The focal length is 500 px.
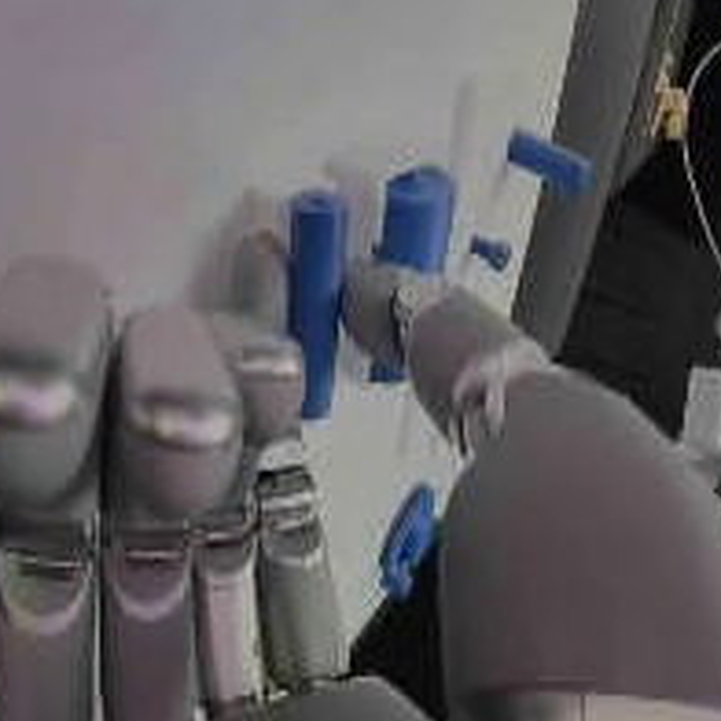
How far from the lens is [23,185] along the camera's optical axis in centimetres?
7.7

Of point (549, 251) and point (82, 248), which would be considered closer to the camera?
point (82, 248)

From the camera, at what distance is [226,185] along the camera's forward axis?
117 millimetres

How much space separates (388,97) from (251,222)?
0.199ft

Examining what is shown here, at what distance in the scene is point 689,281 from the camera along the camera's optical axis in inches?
76.92

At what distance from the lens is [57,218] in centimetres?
8.5

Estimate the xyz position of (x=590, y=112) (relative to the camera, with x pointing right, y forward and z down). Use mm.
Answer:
(203, 394, -178)

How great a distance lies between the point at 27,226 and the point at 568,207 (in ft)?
1.56

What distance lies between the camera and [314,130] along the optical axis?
0.13m

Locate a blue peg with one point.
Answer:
(318, 303)

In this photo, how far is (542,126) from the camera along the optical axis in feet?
0.94

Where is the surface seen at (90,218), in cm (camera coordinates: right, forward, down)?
(-5.5, 9.1, -2.4)

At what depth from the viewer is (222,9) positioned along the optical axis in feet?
0.32

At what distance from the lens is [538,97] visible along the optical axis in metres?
0.26

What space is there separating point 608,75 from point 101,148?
469mm

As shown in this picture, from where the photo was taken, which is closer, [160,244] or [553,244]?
[160,244]

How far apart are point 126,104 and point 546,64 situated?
24.6cm
